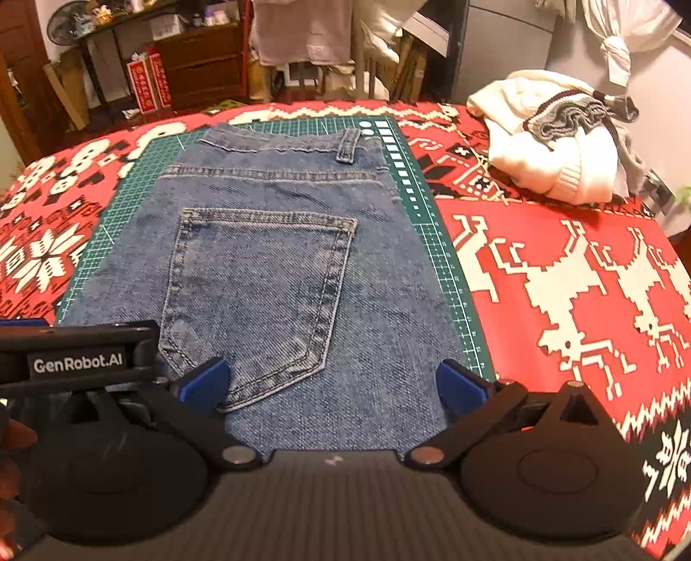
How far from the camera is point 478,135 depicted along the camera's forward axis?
0.313m

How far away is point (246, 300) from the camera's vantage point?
6.70 inches

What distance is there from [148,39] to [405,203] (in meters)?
2.155

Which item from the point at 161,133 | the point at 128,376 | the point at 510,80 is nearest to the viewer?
the point at 128,376

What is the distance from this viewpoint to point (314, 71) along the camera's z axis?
1.503 m

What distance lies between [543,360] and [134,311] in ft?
0.811

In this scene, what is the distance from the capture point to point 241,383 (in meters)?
0.143

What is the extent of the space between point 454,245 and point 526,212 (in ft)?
0.300

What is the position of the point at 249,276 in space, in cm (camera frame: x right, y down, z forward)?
(-4.7, -0.4, 17.6)

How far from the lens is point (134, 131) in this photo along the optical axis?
347mm

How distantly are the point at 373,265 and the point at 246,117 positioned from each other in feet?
0.922

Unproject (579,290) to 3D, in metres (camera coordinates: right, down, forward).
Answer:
(0.183, 0.005, 0.187)

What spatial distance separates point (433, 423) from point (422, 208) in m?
0.159

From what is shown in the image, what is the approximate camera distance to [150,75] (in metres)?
1.355

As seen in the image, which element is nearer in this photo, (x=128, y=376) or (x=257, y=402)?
(x=128, y=376)

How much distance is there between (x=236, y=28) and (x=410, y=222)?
5.393 ft

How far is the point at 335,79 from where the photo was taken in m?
1.378

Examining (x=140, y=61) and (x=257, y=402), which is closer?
(x=257, y=402)

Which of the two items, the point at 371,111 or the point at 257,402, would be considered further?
the point at 371,111

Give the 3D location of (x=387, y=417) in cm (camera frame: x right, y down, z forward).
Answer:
(2.4, 5.9, 13.2)

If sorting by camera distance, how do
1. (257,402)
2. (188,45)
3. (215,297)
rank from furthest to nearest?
(188,45) → (215,297) → (257,402)

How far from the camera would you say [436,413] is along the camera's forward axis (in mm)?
131

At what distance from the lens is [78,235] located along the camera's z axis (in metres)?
0.228
